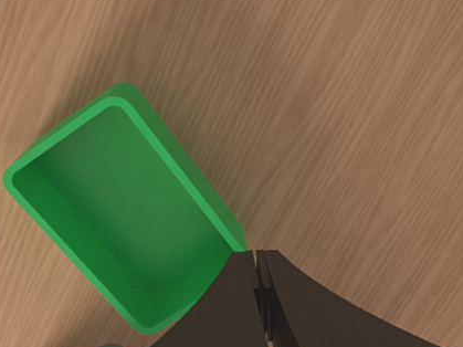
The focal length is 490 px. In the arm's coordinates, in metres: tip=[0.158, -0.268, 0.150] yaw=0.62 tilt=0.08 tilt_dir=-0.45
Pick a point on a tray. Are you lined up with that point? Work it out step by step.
Tray: pixel (127, 208)
Where the gripper would land: (219, 123)
Error right in the picture ≈ -0.057 m
Error up in the picture ≈ -0.049 m
Picture right, in the arm's axes = (cos(yaw), sin(yaw)) = (cos(0.62), sin(0.62)) = (0.814, 0.581)
Picture up, in the arm's axes = (-sin(yaw), cos(yaw)) = (-0.581, 0.814)
Move = error right × picture right + error up × picture up = -0.057 × (0.814, 0.581) + (-0.049) × (-0.581, 0.814) = (-0.018, -0.073) m
Target = tip + move = (0.158, -0.268) + (-0.018, -0.073) = (0.140, -0.341) m
Length of the move = √((-0.018)² + (-0.073)²) = 0.075 m
Lined up (within 0.02 m)? 0.075 ≥ 0.02, so no
